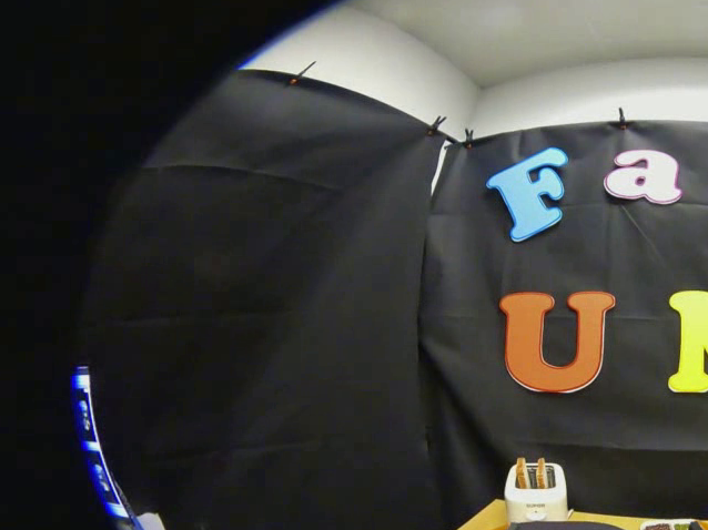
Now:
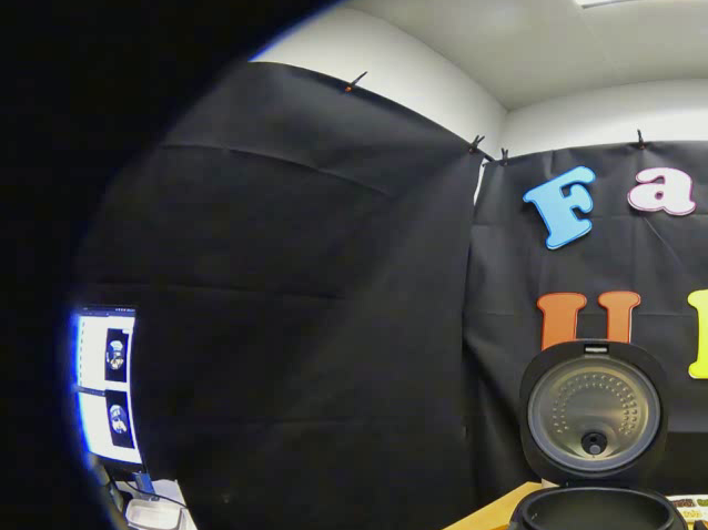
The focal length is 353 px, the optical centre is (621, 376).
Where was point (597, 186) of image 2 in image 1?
[570, 170]
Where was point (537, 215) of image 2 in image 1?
[501, 203]
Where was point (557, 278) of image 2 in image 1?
[522, 275]
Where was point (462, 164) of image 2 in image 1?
[419, 149]
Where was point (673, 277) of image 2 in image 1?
[653, 276]
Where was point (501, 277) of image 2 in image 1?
[459, 274]
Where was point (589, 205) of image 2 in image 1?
[560, 192]
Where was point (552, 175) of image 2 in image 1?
[519, 158]
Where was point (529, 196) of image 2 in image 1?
[493, 182]
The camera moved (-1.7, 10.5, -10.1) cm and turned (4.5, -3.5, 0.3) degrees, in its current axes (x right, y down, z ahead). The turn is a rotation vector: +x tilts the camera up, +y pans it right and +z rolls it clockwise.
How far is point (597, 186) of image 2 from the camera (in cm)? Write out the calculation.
In image 1: (570, 170)
Lens distortion: too large to triangulate
Depth by eye ≈ 102.7 cm
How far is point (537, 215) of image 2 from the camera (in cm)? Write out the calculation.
In image 1: (501, 203)
Lens distortion: too large to triangulate
Depth by eye ≈ 103.9 cm
